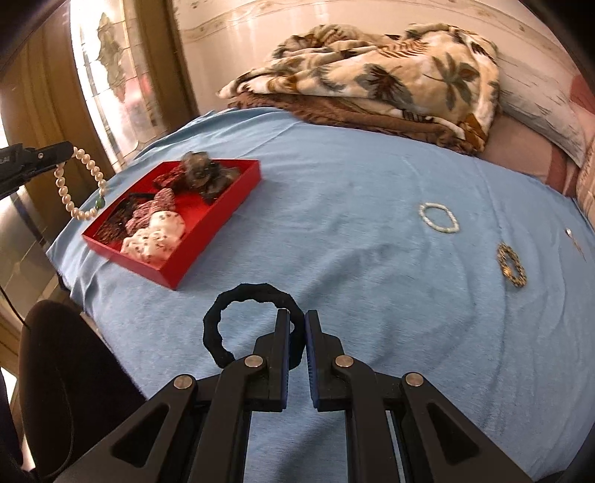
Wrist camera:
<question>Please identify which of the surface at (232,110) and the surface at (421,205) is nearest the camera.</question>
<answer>The surface at (421,205)</answer>
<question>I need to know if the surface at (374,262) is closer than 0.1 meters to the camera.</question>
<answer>No</answer>
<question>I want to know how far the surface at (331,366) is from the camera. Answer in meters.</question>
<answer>0.077 meters</answer>
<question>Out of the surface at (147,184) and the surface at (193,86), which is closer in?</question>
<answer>The surface at (147,184)</answer>
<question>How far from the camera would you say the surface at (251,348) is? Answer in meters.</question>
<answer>0.175 meters</answer>
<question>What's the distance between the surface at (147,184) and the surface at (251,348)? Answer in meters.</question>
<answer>0.395 meters</answer>
